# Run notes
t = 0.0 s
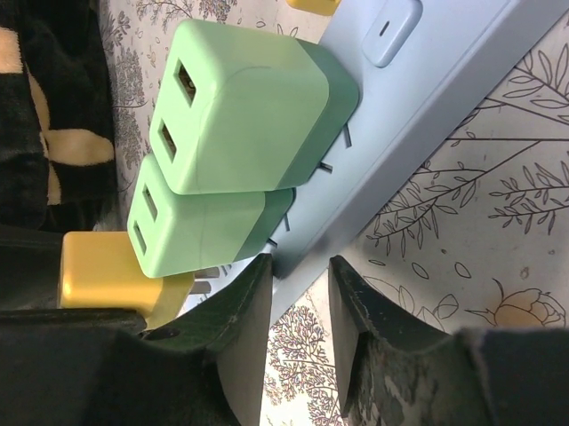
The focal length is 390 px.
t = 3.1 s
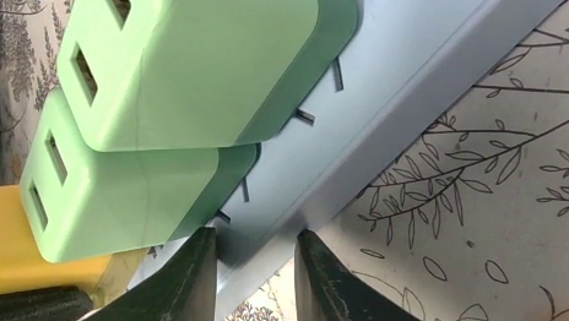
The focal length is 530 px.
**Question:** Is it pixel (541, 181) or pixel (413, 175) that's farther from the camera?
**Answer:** pixel (413, 175)

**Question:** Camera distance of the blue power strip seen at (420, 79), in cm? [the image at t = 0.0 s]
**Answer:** 9.2

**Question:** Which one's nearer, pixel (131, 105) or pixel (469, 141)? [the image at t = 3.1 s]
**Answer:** pixel (131, 105)

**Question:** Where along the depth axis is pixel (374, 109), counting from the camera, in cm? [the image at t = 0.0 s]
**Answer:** 10.4

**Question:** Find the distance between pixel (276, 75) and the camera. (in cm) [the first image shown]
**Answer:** 8.8

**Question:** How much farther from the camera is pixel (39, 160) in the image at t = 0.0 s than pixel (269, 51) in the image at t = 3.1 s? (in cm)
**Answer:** 23.3

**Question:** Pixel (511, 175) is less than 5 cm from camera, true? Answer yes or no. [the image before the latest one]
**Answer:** no

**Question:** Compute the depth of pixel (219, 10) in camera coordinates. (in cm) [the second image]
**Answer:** 8.1

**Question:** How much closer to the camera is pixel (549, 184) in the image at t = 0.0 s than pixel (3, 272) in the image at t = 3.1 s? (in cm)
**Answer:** 2.7

